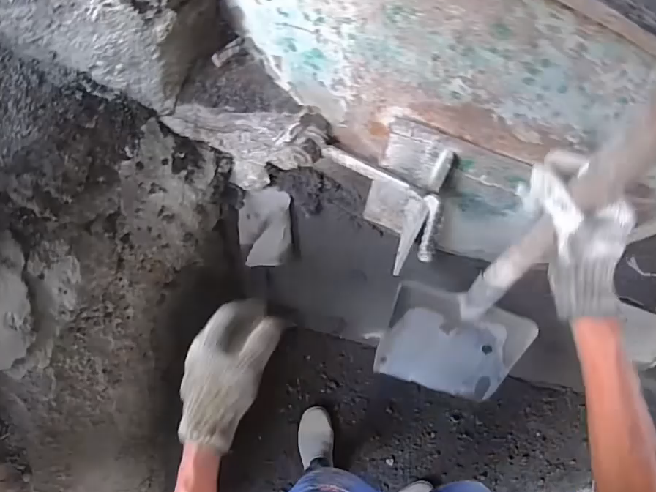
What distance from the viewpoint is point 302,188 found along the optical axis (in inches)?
32.55

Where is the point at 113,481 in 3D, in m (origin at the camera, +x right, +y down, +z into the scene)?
(-0.425, 0.434, 0.711)

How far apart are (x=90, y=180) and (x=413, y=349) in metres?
0.613

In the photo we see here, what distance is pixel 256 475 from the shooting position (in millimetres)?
1186

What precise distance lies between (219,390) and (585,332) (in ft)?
1.062

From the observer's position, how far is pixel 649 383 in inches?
45.47

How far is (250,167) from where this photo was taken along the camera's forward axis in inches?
32.11

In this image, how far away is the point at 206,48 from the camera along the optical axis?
65.2cm

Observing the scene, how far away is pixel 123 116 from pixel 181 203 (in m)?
0.195

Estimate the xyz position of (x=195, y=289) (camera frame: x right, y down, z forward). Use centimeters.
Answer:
(-27.7, 8.5, 91.5)

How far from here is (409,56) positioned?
447mm

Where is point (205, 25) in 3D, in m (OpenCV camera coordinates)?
(-0.191, -0.346, 0.619)

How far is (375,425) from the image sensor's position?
1269 millimetres

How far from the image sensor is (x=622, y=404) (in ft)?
0.989

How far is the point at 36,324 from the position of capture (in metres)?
0.566

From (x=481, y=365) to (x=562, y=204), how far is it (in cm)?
51.2

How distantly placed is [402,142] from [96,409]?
0.655 metres
